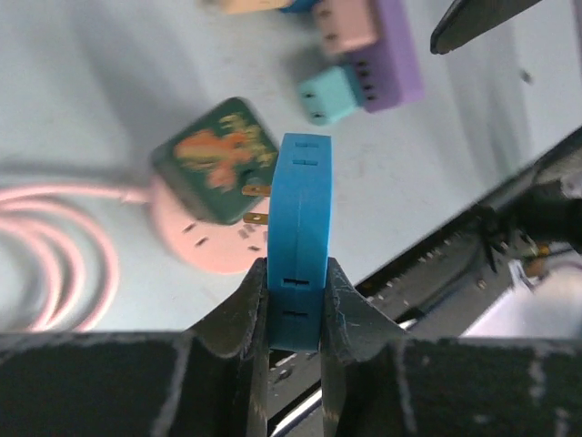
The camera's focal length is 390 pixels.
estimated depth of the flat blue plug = 0.102m
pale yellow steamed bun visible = N
